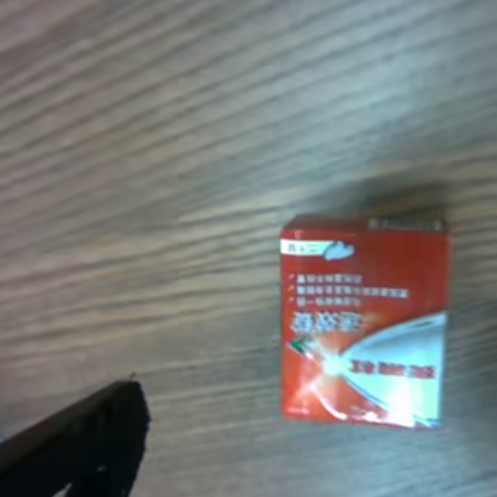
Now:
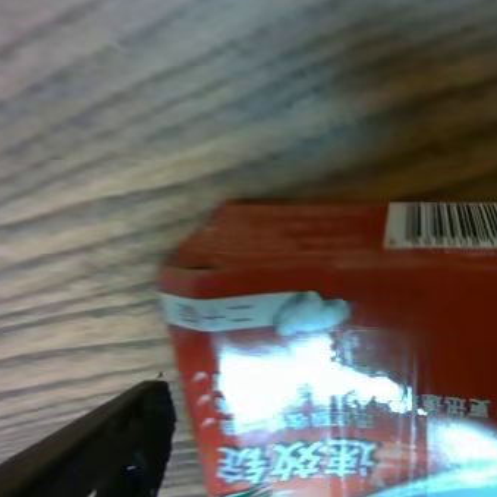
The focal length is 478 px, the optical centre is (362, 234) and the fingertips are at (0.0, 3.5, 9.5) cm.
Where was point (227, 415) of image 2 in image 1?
[300, 295]
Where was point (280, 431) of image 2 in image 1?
[321, 305]
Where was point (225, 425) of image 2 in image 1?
[298, 300]
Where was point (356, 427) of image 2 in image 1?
[353, 305]
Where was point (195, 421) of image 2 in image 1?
[285, 299]
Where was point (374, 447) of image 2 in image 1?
[360, 315]
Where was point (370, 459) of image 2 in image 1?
[358, 322]
